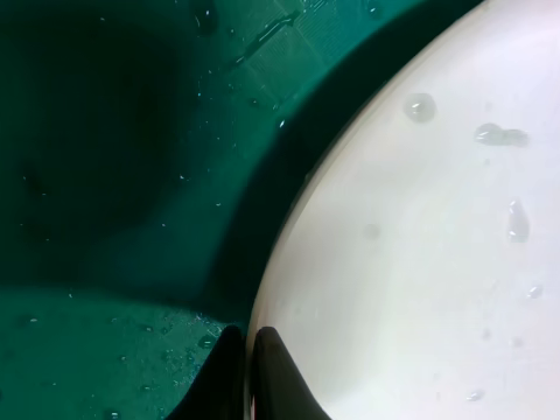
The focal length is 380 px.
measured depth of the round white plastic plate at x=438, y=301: 12 cm.
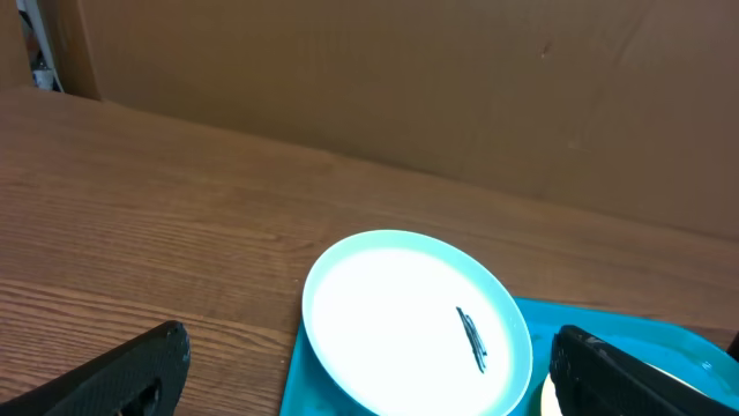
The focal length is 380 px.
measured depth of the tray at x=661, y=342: 37 cm.
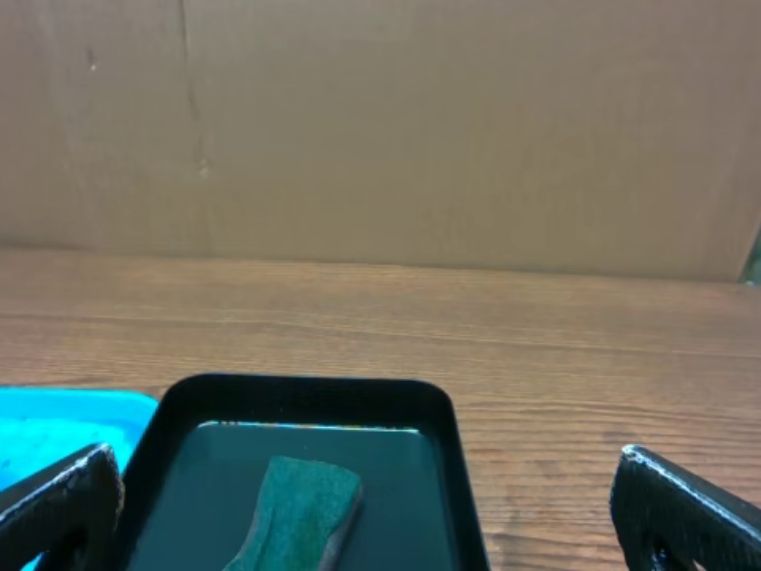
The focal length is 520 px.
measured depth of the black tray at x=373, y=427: 36 cm.
